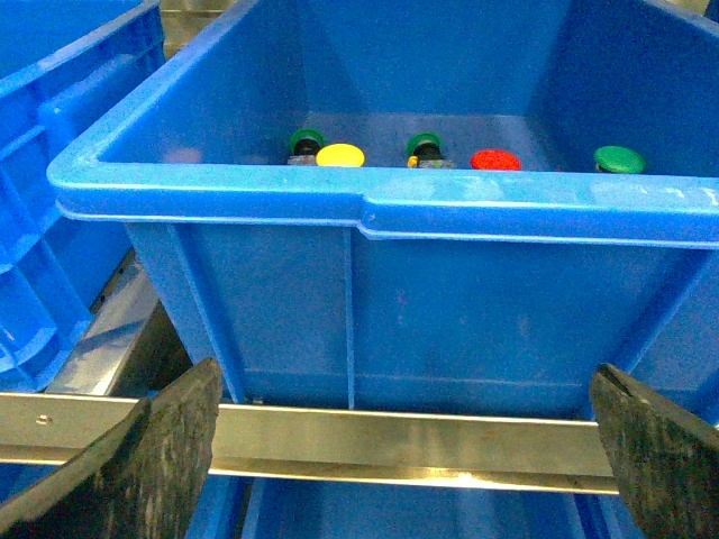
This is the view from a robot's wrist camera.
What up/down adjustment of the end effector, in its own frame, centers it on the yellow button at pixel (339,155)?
Down: 4.5 centimetres.
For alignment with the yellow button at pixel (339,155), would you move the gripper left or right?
left
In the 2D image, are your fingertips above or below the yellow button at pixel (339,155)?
Below.
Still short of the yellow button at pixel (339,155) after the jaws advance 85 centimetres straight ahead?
No.
